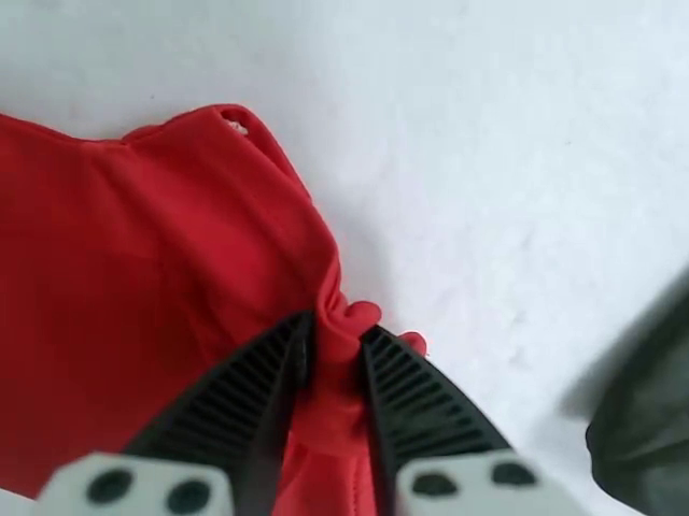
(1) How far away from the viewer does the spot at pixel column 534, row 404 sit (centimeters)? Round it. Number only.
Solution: 19
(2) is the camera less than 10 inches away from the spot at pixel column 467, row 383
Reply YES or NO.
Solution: YES
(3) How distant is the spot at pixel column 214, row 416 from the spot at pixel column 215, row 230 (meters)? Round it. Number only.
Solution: 0.07
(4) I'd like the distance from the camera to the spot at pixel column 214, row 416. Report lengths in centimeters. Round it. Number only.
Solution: 9
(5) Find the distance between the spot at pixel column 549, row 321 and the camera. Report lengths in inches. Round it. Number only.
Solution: 7
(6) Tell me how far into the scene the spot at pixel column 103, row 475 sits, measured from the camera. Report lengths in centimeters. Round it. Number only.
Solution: 7
